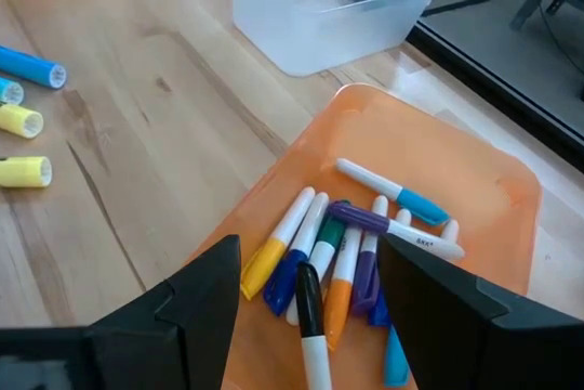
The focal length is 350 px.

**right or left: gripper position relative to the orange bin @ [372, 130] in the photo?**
Left

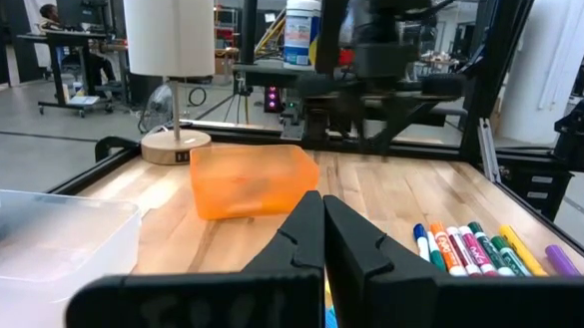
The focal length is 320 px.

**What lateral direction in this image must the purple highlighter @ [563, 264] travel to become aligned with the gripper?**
Left

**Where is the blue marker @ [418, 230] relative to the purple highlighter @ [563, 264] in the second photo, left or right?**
Left

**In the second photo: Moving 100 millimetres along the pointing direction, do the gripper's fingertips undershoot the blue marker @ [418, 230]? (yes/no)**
Yes

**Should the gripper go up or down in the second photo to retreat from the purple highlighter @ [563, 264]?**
Up

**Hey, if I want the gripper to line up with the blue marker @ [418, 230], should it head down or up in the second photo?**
Down

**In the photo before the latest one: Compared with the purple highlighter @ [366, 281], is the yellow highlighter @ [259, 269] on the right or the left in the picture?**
Left

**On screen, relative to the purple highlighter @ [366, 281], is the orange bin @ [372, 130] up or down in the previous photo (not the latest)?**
Up

